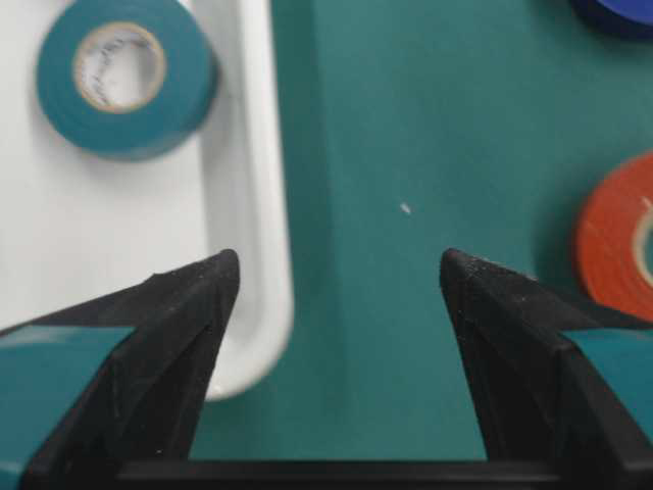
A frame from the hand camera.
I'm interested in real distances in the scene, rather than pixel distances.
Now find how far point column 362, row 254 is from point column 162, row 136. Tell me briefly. 9.2 cm
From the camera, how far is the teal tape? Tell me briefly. 27.9 cm.
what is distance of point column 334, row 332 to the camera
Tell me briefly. Roughly 26.0 cm from the viewpoint.
